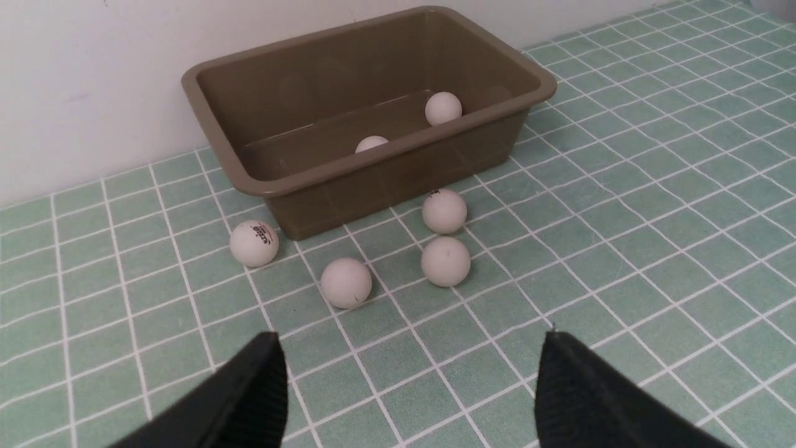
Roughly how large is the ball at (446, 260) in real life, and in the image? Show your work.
True span ≈ 3.9 cm
Opposite edges: (428, 279), (463, 244)
Apparent span = √((463 − 428)² + (279 − 244)²) = 49 px
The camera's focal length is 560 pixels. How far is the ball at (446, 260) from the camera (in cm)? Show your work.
Distance from the camera = focal length × true span ÷ apparent span = 560 × 3.9 ÷ 49 = 44.6 cm
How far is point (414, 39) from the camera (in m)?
0.643
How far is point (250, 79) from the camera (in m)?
0.585
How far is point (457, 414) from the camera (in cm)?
38.0
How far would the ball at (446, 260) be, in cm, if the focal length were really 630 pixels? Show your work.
Distance from the camera = focal length × true span ÷ apparent span = 630 × 3.9 ÷ 49 = 50.1 cm
